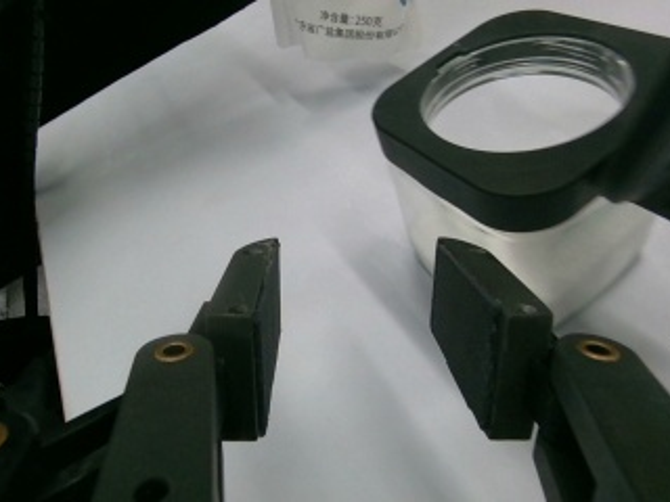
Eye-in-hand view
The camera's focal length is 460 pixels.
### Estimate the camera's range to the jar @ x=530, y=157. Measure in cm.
Roughly 11.9 centimetres.

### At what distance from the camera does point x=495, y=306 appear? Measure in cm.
I'd say 7.5 centimetres.

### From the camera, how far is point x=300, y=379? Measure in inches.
Estimated at 7.4 inches.

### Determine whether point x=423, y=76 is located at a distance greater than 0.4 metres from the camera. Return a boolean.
false

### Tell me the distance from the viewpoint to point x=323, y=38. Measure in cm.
It's roughly 30.1 centimetres from the lens.

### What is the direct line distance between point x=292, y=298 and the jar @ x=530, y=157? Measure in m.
The distance is about 0.129 metres.

